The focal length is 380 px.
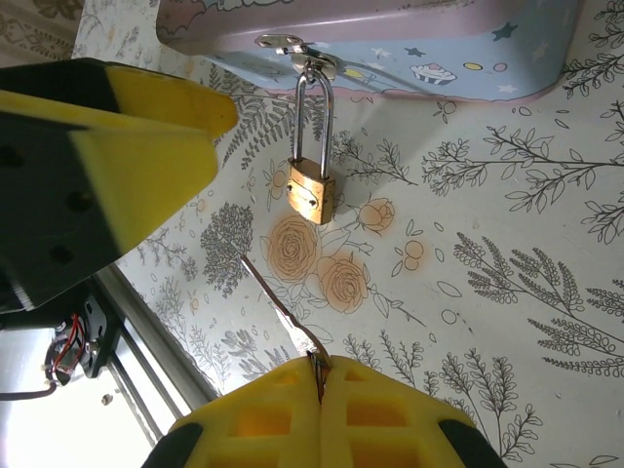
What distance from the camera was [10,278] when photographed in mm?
103

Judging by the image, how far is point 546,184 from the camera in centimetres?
13.9

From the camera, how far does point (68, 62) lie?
6.72 inches

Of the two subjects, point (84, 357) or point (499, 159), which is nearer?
point (499, 159)

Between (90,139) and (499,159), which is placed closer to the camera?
(90,139)

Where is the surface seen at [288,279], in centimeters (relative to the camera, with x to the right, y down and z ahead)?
(-1.5, 2.6, 21.8)

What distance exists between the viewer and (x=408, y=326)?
16.9 cm

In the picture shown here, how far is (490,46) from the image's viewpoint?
11.1cm

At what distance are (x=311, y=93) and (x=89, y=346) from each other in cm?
30.7

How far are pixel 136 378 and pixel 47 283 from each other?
253 mm

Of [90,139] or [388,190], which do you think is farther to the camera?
[388,190]

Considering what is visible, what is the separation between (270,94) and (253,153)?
3.9 cm

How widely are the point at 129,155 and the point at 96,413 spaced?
0.363 metres

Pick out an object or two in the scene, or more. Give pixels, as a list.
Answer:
- thin silvery key (278, 307)

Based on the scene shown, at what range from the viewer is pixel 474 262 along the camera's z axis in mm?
153

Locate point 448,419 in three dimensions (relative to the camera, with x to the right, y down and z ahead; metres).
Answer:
(0.022, 0.031, 0.063)

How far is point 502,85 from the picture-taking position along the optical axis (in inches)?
5.29

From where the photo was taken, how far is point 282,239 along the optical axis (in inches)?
8.81
